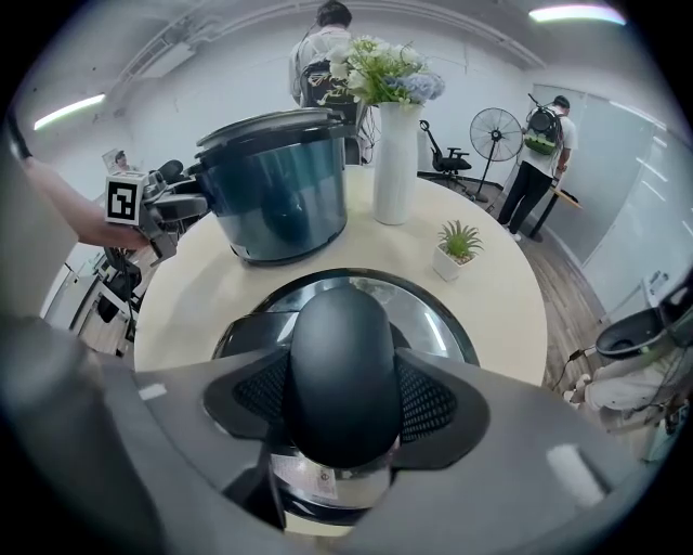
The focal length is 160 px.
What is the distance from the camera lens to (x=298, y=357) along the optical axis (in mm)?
100

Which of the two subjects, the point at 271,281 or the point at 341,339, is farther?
the point at 271,281

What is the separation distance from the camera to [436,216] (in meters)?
0.382

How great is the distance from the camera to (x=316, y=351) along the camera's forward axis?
0.099 metres

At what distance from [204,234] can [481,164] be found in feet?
13.987

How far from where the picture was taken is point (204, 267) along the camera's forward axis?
1.015ft

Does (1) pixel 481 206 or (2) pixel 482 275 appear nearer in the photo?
(2) pixel 482 275

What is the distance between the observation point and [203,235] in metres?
0.411

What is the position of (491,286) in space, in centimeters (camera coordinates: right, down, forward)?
(25.5, 2.6, 22.9)

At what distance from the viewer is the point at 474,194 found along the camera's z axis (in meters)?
2.191

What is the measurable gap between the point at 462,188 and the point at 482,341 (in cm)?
330.8

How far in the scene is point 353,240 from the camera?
0.329 meters

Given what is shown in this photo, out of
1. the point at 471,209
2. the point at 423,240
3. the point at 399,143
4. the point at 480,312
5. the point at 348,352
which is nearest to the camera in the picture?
the point at 348,352

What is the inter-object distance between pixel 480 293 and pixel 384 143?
313mm

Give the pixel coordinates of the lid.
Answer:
(439, 314)

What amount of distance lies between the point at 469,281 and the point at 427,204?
0.936 feet

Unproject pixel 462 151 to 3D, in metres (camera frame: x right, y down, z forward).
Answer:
(2.210, -2.258, 2.249)

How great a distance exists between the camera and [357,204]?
0.438 metres
